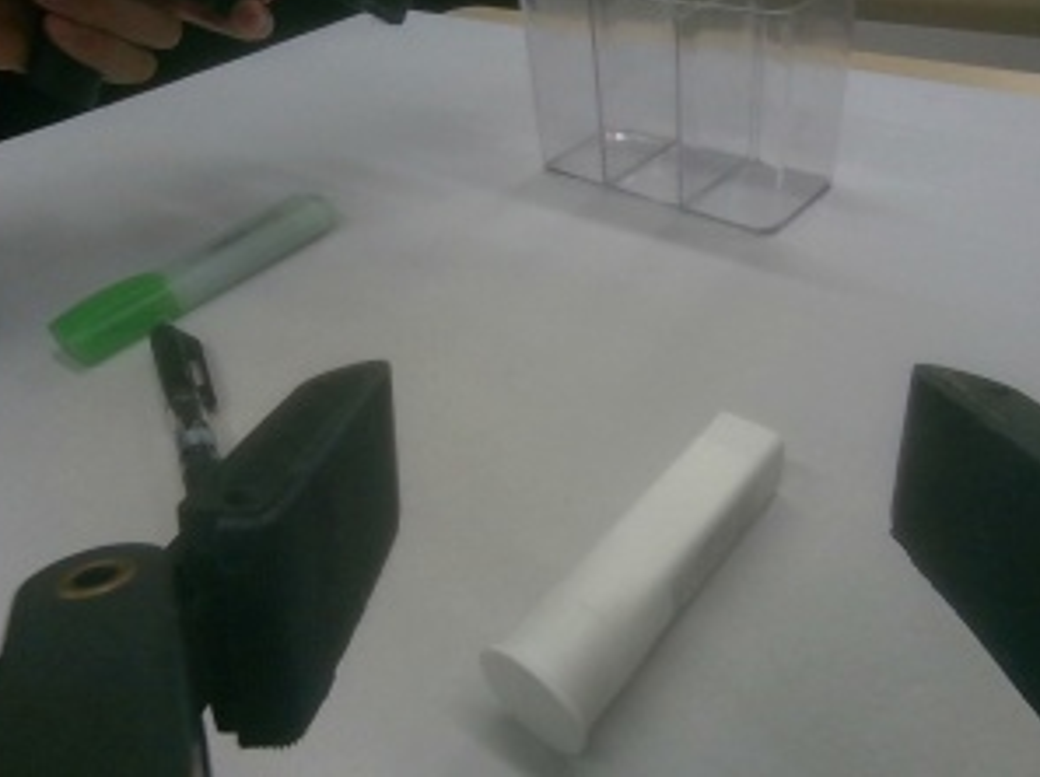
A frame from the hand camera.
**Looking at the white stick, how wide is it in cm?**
2.4 cm

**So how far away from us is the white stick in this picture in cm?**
16.1 cm

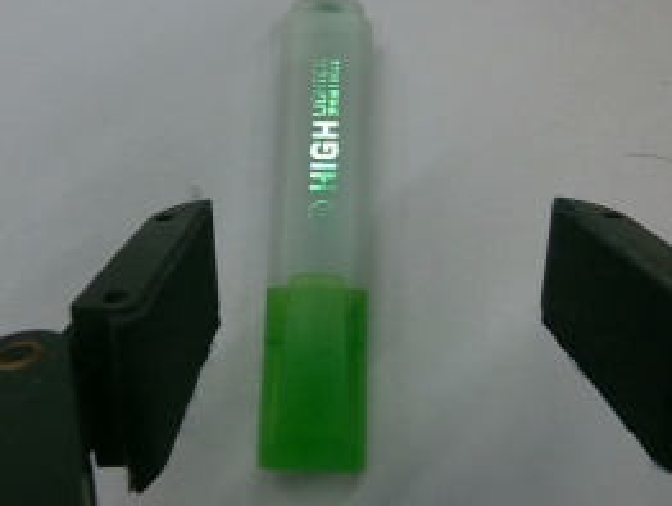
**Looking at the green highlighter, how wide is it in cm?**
2.5 cm

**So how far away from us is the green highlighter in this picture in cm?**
14.1 cm

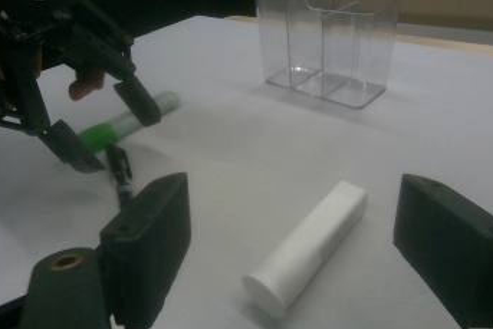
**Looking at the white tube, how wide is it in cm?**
2.3 cm

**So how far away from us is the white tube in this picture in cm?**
16.0 cm

